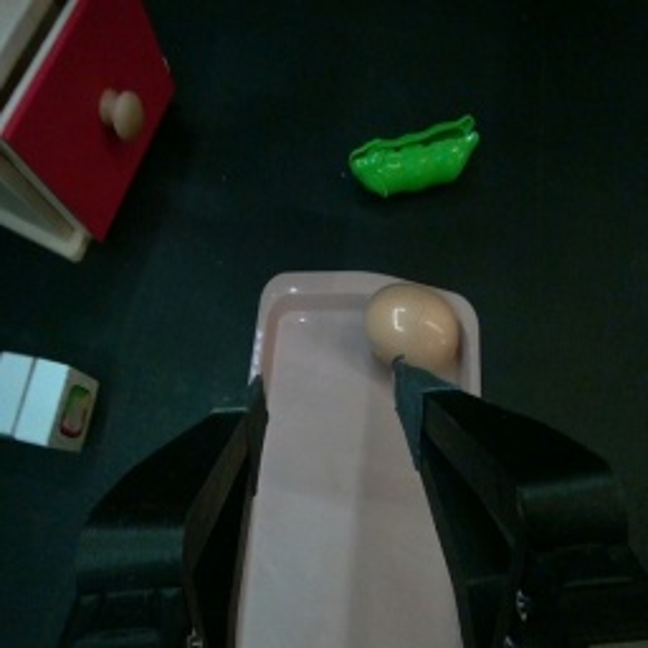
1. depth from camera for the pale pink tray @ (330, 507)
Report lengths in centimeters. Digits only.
25.0
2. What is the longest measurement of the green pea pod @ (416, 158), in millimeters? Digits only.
89
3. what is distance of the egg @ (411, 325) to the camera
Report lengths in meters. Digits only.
0.242
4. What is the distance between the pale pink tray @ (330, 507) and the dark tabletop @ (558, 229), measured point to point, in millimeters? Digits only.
230
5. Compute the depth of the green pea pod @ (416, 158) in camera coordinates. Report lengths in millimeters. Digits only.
288
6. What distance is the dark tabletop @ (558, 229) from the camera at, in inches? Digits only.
11.7
